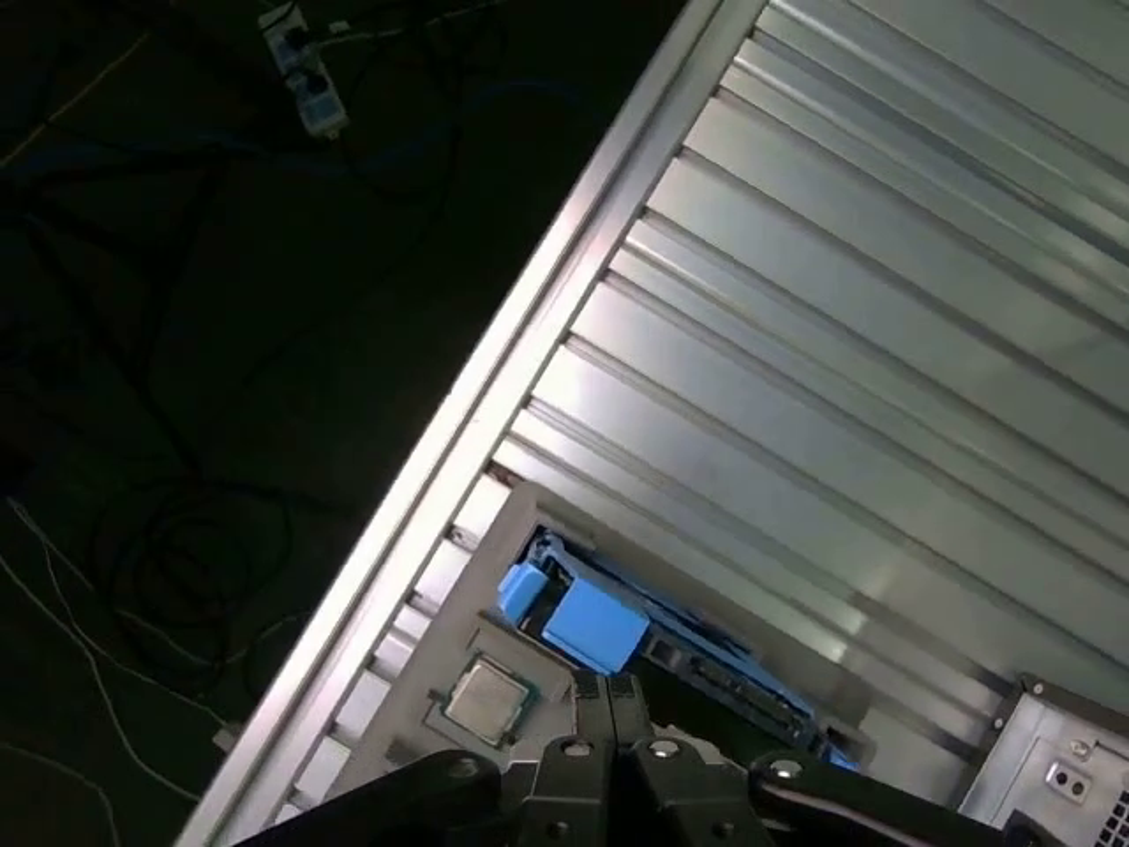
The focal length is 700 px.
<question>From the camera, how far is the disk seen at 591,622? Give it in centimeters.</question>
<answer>20.9 centimeters</answer>
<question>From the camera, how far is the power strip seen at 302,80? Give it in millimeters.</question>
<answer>1195 millimeters</answer>
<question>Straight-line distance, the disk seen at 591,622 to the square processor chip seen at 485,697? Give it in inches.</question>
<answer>6.3 inches</answer>
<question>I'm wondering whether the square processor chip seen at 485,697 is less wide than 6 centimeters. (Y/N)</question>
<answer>Y</answer>
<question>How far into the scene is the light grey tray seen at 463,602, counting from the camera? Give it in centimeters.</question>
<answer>35.8 centimeters</answer>
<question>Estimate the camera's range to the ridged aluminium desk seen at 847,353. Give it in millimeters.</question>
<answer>376 millimeters</answer>
